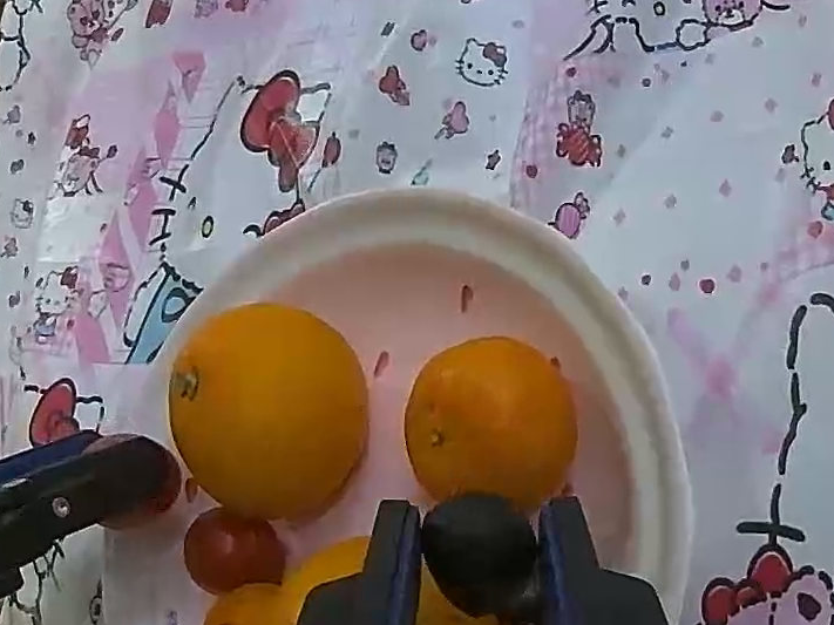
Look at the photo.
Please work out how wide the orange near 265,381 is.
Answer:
About 56 mm
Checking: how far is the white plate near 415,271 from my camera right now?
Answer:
About 212 mm
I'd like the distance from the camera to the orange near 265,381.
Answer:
About 185 mm
